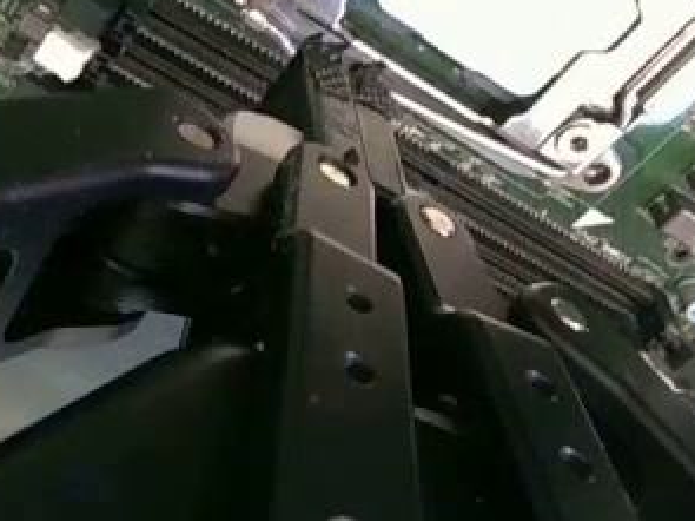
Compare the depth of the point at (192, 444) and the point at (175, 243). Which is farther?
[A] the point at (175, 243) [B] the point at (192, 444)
A

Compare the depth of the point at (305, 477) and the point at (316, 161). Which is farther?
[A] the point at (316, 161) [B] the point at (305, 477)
A

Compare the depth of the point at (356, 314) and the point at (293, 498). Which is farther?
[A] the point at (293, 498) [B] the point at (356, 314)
B

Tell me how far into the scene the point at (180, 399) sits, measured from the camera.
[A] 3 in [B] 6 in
A

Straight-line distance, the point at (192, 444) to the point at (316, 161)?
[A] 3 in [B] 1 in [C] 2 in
C

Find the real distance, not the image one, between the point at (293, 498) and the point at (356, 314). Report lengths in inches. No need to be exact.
1 in

